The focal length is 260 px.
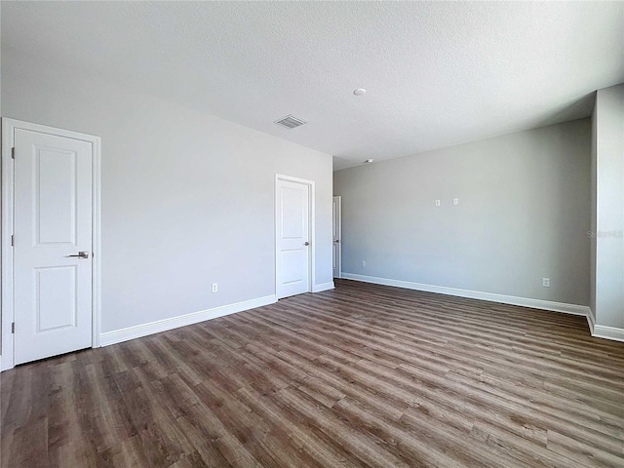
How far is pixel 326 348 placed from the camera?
2654 mm

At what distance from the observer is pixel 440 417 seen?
1651 millimetres

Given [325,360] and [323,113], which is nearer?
[325,360]

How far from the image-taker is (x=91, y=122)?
2654 mm

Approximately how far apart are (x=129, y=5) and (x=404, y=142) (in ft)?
13.5

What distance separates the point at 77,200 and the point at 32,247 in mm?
554

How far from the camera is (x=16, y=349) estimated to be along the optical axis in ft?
7.50

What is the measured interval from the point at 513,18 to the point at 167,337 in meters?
4.35

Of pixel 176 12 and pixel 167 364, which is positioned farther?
pixel 167 364

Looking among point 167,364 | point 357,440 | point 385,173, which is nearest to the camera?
point 357,440

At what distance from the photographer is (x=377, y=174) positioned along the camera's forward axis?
5961mm

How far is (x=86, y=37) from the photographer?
2092 millimetres

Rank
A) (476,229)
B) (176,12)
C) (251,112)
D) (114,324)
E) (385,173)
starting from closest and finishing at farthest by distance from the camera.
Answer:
(176,12)
(114,324)
(251,112)
(476,229)
(385,173)

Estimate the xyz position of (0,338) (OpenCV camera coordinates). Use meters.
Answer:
(-2.71, 0.91, 2.22)

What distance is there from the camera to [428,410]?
67.5 inches

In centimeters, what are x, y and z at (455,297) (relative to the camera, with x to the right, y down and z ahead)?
(265, 118, 470)

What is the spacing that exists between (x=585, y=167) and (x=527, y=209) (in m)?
0.85

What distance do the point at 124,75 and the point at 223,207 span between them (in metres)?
1.77

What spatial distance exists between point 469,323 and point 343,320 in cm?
165

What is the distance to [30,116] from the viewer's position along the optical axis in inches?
92.7

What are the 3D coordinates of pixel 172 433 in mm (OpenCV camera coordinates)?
(-833, 1188, 1521)

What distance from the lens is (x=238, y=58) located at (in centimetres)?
235

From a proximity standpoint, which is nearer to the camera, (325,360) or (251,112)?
(325,360)
